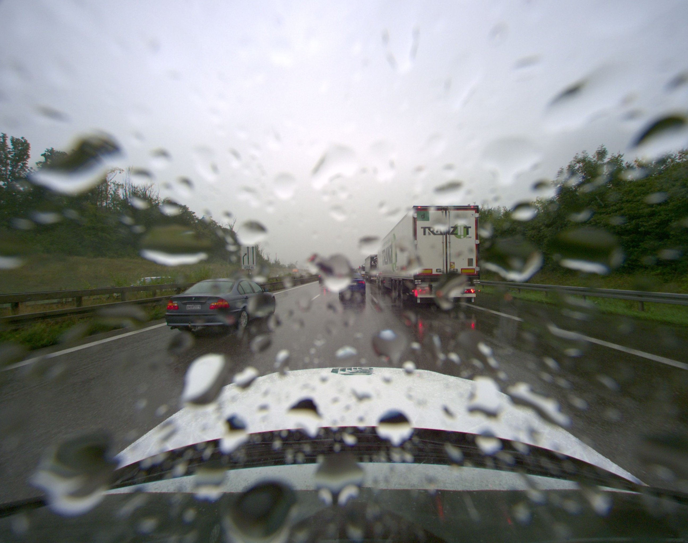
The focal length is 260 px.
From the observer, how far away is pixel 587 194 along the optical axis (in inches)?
566

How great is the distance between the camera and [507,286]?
15314mm

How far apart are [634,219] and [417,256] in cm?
1059

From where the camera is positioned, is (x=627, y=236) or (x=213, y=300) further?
(x=627, y=236)

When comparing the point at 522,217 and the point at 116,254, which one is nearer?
the point at 522,217

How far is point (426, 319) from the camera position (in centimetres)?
788

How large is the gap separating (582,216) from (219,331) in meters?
18.4

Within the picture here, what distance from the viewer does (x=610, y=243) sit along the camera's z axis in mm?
12804

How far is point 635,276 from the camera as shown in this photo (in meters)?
12.1

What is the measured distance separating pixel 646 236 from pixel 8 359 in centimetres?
2130

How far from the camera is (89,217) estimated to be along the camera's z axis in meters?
51.7

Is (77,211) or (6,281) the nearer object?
(6,281)

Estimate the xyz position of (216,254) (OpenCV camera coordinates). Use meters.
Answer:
(-10.28, -1.17, 19.94)

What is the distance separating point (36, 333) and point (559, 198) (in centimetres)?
2365

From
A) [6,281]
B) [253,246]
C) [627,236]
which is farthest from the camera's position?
[6,281]

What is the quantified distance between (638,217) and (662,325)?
7.47 meters

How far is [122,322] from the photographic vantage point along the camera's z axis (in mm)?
7763

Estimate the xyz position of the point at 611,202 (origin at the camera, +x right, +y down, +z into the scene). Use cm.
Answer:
(1331, -337, 1306)

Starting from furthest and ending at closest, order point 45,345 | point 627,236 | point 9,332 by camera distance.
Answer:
point 627,236 → point 45,345 → point 9,332

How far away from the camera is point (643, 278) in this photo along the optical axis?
11673 millimetres

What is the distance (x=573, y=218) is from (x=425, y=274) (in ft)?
37.5

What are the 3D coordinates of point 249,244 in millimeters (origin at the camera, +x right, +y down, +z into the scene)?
(-7994, -2019, 20759)

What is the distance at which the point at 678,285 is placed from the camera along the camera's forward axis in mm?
10273
